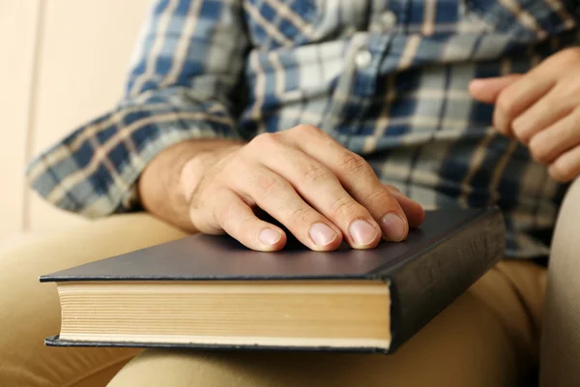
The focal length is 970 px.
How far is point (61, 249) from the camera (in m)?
0.603
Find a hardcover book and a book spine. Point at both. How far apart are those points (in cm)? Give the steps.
Hardcover book: pixel (279, 289), depth: about 43.4 cm
Book spine: pixel (444, 274), depth: about 47.0 cm
Gap in the image plane: about 7.9 cm
Depth gap = 47.0 - 43.4 = 3.6 cm
Straight-line distance = sqrt(gap in the image plane^2 + depth gap^2) = sqrt(7.9^2 + 3.6^2) = 8.7 cm
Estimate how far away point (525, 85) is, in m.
0.644
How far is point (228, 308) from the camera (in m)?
0.443
